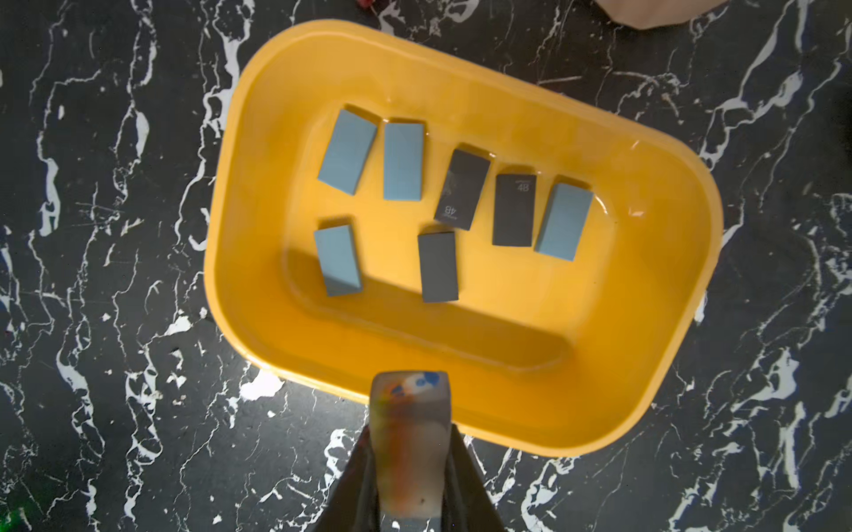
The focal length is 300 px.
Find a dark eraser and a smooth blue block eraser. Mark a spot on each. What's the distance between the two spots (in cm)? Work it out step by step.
Dark eraser: pixel (516, 185), depth ≈ 19.5 cm
Smooth blue block eraser: pixel (353, 135), depth ≈ 18.9 cm
Difference across the image ≈ 10.9 cm
Depth difference = 19.5 - 18.9 = 0.6 cm
Straight-line distance = √(difference across the image² + depth difference²) = √(10.9² + 0.6²) = 10.9 cm
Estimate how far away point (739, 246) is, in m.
0.21
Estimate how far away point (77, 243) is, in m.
0.21
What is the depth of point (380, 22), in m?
0.19
